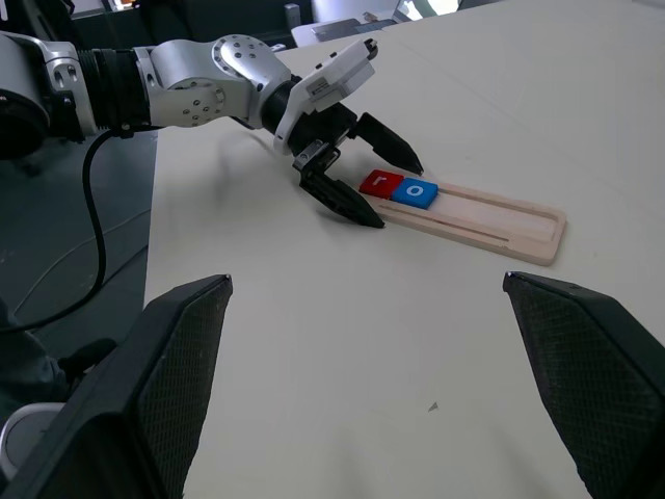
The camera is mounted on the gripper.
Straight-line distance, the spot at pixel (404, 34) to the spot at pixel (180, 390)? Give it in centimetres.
Around 78.0 cm, point to point.
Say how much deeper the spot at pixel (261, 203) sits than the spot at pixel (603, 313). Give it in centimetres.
Around 34.0 cm deeper.
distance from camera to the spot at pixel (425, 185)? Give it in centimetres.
The depth is 37.8 cm.
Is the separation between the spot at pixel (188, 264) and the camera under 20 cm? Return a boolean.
false
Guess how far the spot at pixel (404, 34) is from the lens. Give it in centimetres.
71.7 cm from the camera.
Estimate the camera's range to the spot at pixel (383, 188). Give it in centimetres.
About 38.5 cm from the camera.
